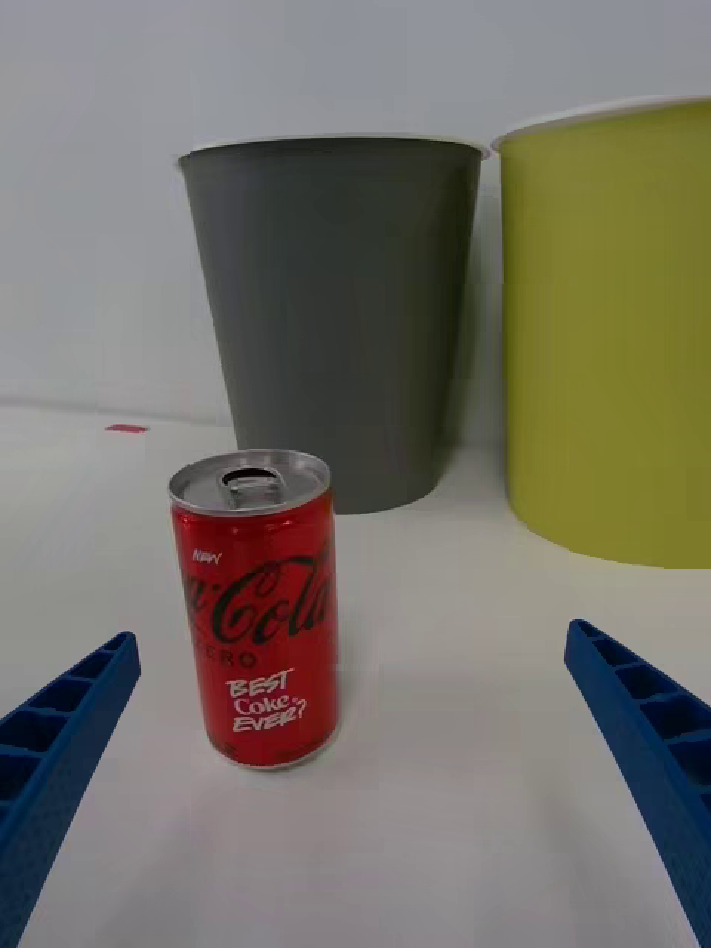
- the can located at [254, 606] len: 0.11 m
- width of the can located at [254, 606]: 0.05 m
